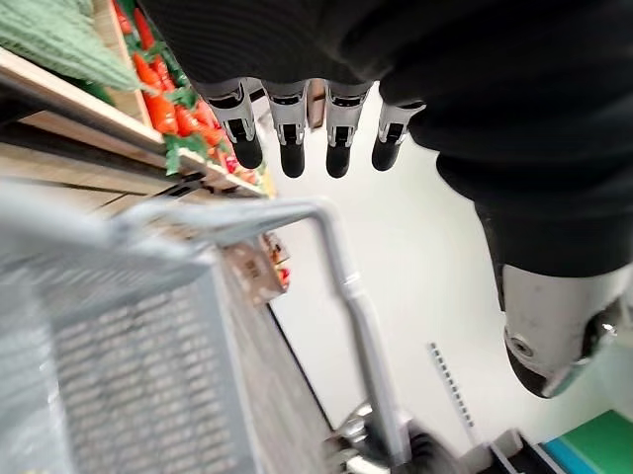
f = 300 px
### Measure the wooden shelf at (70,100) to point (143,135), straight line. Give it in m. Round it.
0.14 meters

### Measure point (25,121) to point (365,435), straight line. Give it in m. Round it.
0.48 meters

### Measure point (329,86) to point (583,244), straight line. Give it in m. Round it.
0.12 meters

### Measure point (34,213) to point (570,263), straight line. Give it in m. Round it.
0.23 meters

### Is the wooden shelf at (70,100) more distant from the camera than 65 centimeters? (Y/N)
N

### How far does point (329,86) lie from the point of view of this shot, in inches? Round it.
5 inches

